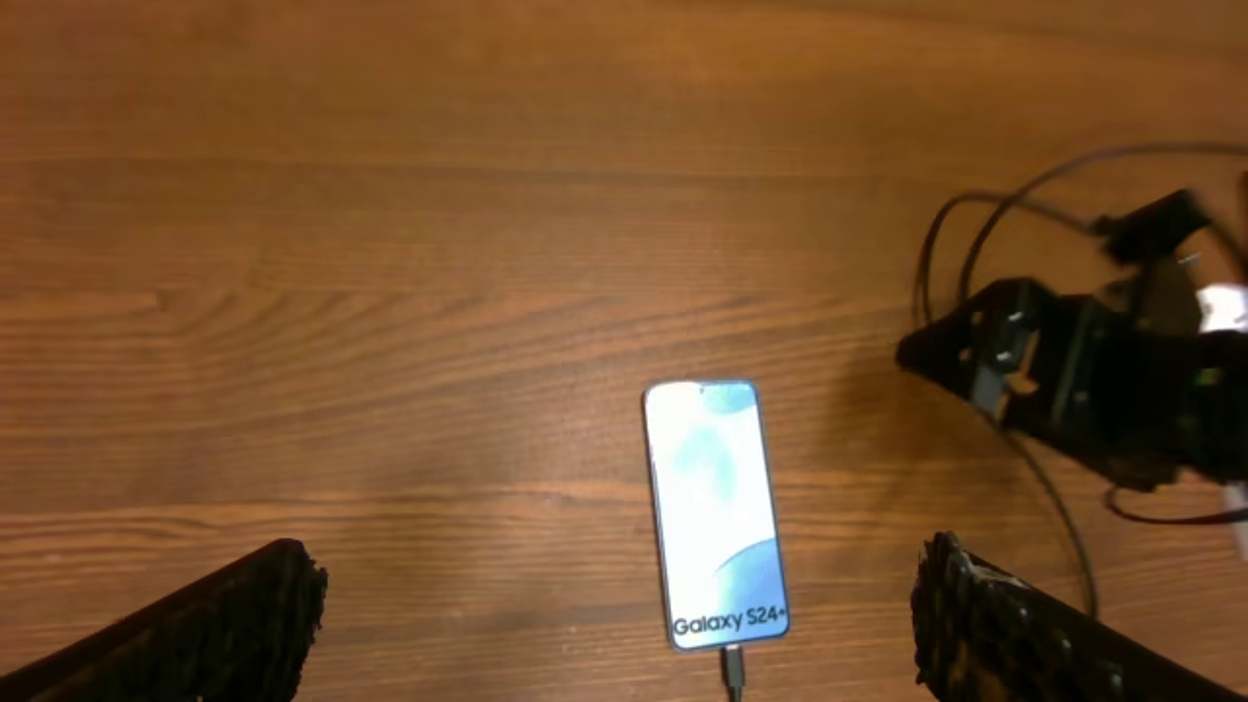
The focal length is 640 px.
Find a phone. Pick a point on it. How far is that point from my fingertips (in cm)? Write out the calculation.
Where the fingertips would meet: at (619, 576), depth ~ 9.5 cm
Phone: at (726, 595), depth ~ 37.9 cm
Ahead = object depth - fingertip depth = 37.9 - 9.5 = 28.4 cm
Right of the fingertips ~ 6.1 cm
Down from the fingertips ~ 11.2 cm
Straight-line distance = sqrt(ahead**2 + right**2 + down**2) = sqrt(28.4**2 + 6.1**2 + 11.2**2) = 31.1 cm
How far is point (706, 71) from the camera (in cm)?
48.1
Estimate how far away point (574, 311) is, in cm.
41.3
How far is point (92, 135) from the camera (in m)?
0.381
